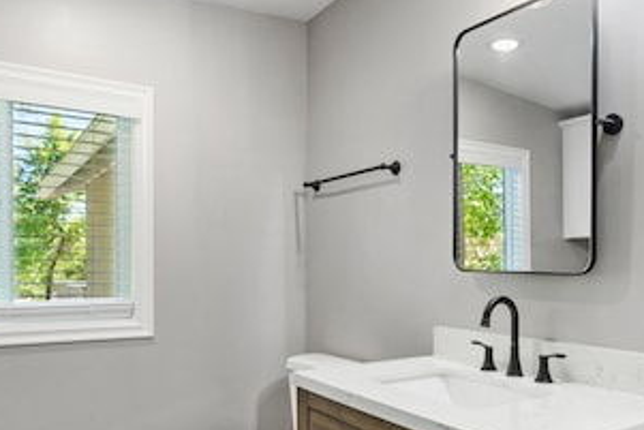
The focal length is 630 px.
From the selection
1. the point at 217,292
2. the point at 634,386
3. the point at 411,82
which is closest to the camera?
the point at 634,386

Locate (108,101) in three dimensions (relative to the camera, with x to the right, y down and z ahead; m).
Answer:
(-0.87, -0.45, 2.77)

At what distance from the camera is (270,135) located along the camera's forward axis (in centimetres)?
311

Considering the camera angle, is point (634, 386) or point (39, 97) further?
point (39, 97)

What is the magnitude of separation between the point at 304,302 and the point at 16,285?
1.25 m

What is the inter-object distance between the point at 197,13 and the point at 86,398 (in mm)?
1740

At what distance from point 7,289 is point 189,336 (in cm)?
73

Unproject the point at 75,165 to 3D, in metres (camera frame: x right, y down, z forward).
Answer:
(-1.01, -0.19, 2.76)

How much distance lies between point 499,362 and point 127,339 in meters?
1.60

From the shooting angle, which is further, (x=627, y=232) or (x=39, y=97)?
(x=39, y=97)

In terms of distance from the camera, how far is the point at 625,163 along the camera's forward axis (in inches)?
63.7

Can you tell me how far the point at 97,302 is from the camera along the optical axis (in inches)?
107

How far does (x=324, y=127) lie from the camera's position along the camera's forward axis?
3.05 meters

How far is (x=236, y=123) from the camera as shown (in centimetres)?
303

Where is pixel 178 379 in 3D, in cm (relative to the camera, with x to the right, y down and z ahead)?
(-63, 74, 280)

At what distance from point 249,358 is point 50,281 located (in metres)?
0.91

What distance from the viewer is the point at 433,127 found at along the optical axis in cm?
232

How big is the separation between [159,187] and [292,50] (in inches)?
37.9

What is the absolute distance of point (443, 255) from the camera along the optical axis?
7.33 feet

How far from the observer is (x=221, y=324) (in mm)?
2918

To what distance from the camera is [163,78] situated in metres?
2.89

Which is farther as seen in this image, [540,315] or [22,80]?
[22,80]

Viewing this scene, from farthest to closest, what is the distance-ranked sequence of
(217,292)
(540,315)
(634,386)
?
(217,292)
(540,315)
(634,386)
